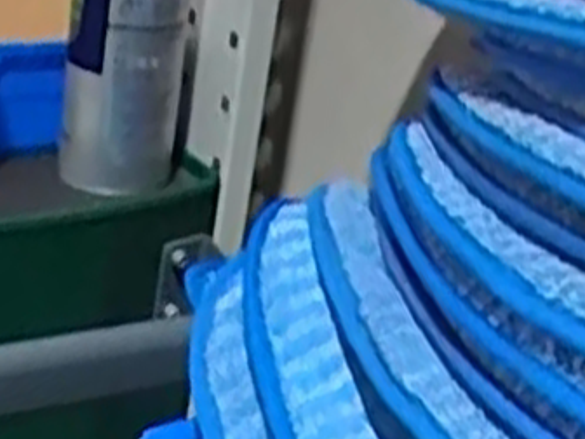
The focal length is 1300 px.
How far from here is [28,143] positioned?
759 millimetres

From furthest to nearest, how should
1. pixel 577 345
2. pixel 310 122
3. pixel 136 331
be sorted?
pixel 310 122
pixel 136 331
pixel 577 345

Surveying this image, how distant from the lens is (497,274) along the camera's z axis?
1.318 feet

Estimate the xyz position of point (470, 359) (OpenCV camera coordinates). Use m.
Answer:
(0.055, 0.043, 0.410)

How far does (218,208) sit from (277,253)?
243 millimetres

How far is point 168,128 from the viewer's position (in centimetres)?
72.1

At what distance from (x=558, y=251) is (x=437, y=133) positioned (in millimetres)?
121

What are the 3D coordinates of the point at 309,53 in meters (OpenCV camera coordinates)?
(0.011, -0.110, 0.859)

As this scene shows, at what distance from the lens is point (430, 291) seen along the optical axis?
0.444 metres

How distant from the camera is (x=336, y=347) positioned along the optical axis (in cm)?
47.3

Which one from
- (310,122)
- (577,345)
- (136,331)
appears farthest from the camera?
(310,122)

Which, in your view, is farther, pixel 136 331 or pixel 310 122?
pixel 310 122

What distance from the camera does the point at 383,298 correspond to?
1.531ft

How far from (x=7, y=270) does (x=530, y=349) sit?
0.364 meters

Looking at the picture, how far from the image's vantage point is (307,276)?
508 mm

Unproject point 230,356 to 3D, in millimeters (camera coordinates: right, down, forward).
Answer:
(-23, 51, 490)

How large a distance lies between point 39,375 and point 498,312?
0.285 m

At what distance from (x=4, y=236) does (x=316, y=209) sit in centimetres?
20.0

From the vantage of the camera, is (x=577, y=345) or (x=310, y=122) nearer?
(x=577, y=345)

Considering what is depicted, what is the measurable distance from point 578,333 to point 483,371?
4.6 cm

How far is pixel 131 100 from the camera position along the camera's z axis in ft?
2.288

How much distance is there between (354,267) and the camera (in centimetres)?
48.9
